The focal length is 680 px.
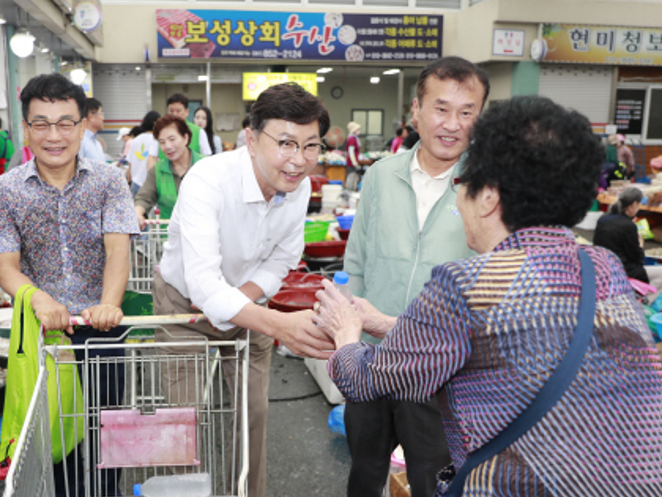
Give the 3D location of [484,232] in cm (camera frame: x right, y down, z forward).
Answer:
(33, -3, 153)

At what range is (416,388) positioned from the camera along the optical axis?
1.44 metres

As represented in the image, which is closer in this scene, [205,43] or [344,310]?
[344,310]

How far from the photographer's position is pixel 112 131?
2056cm

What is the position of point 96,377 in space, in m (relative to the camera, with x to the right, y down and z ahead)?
(-0.85, 0.47, 2.40)

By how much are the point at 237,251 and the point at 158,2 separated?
66.6 ft

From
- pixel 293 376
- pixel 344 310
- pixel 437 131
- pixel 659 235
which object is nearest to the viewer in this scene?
pixel 344 310

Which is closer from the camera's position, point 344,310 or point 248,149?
point 344,310

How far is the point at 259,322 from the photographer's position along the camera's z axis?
229cm

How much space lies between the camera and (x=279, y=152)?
2431 mm

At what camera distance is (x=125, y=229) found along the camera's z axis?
2.79m

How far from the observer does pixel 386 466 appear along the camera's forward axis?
102 inches

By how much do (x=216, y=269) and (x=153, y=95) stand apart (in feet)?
74.2

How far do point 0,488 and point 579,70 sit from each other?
20.9m

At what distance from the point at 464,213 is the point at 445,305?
0.86 ft

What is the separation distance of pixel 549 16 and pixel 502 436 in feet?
67.7

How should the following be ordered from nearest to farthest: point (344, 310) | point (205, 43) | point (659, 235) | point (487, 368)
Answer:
point (487, 368)
point (344, 310)
point (659, 235)
point (205, 43)

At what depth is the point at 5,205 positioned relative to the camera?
2648 millimetres

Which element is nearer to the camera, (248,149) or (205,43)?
(248,149)

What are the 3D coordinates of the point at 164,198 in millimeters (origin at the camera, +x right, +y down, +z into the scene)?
(-1426, -432, 5764)

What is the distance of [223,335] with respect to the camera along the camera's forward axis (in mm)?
2735

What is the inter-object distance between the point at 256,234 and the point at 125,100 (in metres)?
19.5

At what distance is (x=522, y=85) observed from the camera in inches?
813
